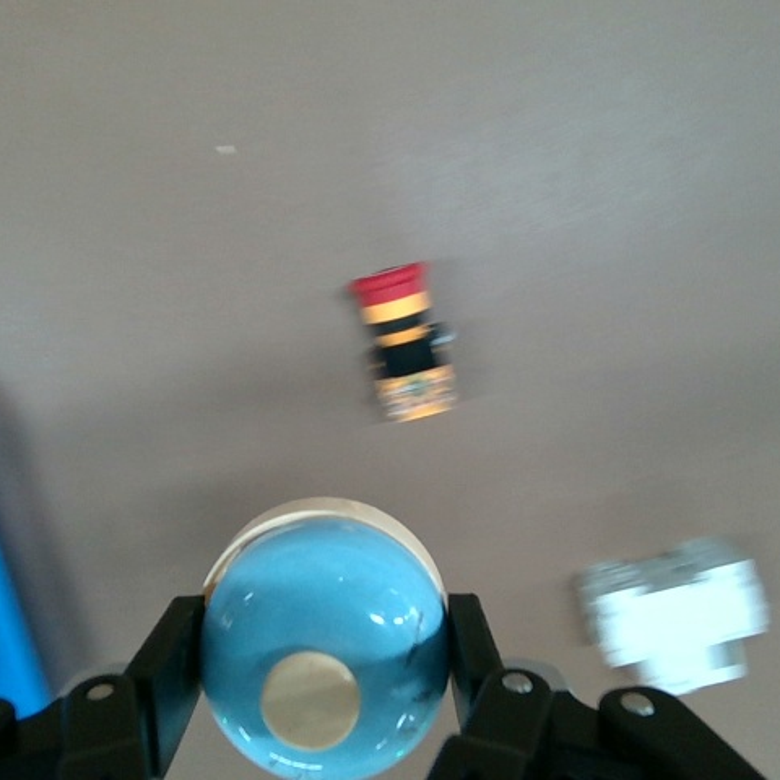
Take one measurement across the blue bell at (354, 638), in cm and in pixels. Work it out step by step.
Real size ≈ 5.4 cm
Edges: (202, 638), (447, 638)
Size in the image = 447 - 202 = 245 px
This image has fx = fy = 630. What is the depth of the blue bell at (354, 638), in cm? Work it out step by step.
Distance = focal length * real size / size in the image = 630 * 5.4 / 245 = 13.9 cm
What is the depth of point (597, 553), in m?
0.362
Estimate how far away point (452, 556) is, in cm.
36.6
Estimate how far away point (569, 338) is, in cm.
34.1
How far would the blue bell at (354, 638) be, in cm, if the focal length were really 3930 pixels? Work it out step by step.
Distance = focal length * real size / size in the image = 3930 * 5.4 / 245 = 86.6 cm
